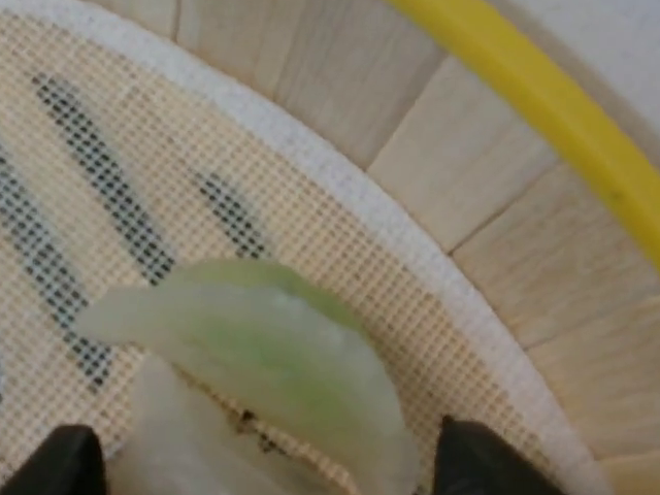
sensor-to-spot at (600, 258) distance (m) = 0.111
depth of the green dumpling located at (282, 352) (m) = 0.122
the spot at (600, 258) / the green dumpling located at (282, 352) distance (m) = 0.041
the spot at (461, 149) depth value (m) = 0.117
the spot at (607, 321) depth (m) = 0.116
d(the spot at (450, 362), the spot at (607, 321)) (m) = 0.024
